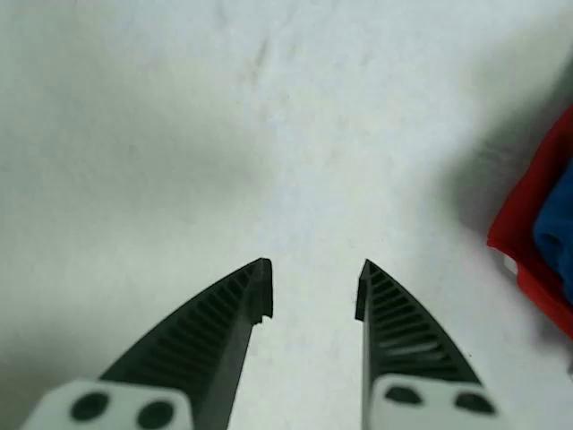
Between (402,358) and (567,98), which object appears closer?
(402,358)

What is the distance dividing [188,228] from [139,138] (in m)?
0.044

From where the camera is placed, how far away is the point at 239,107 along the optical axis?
0.593 ft

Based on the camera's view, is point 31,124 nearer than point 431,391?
No

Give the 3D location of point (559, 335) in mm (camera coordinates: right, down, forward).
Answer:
(136, 62, 200)

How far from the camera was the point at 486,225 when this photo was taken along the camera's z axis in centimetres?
19.5

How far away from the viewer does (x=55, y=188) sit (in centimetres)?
17.2

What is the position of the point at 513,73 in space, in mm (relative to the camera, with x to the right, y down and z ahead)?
(111, -65, 196)

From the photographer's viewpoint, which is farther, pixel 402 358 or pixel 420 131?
pixel 420 131

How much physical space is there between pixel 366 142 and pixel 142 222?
0.349 ft

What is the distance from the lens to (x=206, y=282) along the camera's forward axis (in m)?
0.180

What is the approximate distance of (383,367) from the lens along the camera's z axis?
0.085 meters

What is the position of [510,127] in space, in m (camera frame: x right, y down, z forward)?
(0.110, -0.039, 0.196)

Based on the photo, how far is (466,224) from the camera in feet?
0.635

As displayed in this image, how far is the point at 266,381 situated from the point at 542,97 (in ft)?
0.616

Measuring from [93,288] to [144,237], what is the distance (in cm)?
3.0

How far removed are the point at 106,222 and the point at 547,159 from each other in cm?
20.3

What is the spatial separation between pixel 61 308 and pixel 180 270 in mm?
52

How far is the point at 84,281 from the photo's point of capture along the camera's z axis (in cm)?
17.4

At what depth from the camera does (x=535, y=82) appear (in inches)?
7.76

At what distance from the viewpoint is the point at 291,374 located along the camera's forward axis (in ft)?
0.608
